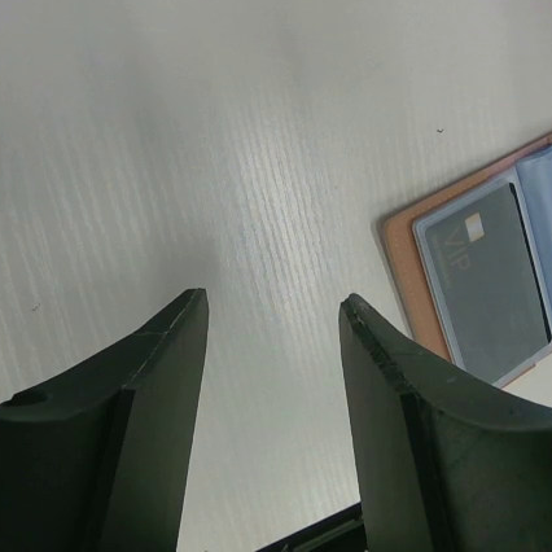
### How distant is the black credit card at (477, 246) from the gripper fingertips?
I estimate 12.0 centimeters.

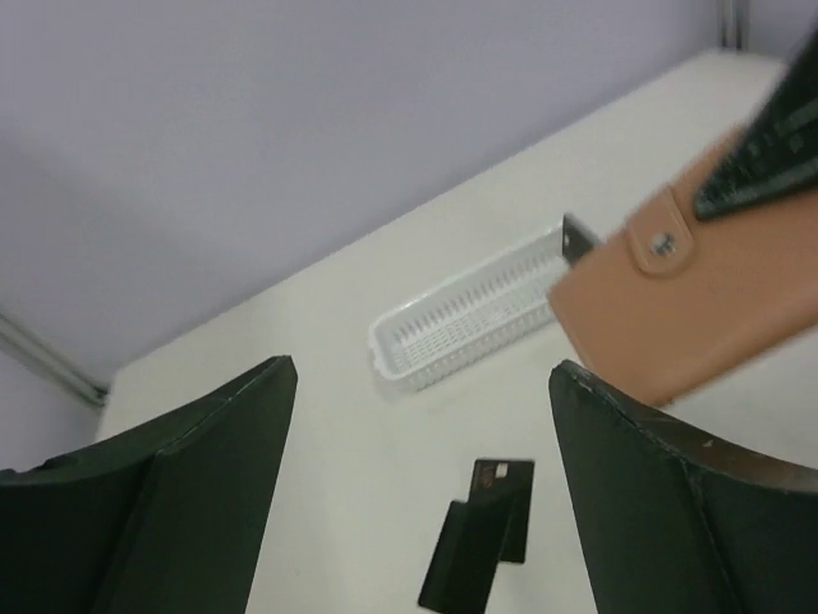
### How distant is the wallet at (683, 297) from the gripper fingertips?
I estimate 10.3 centimeters.

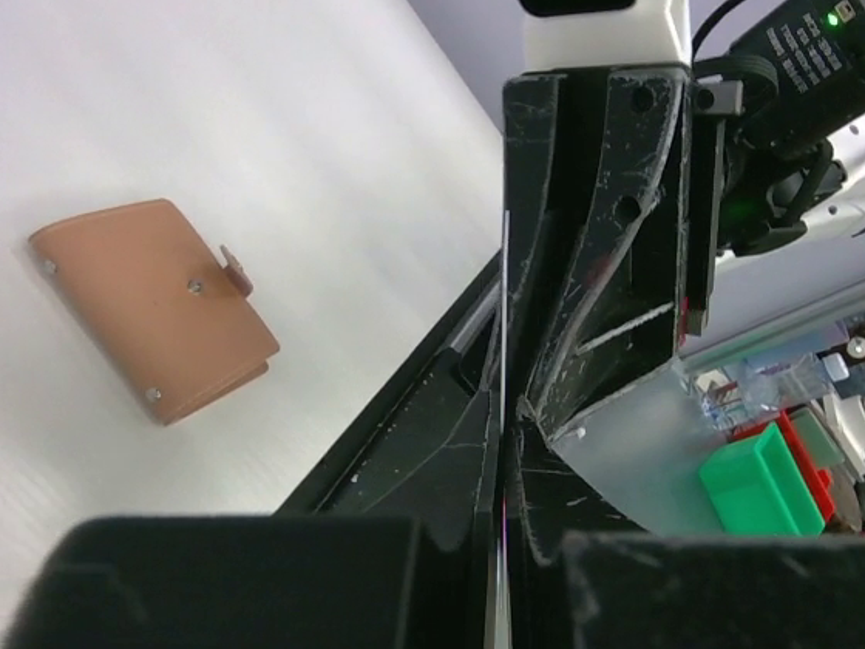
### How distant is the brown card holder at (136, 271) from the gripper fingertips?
I estimate 23.3 centimeters.

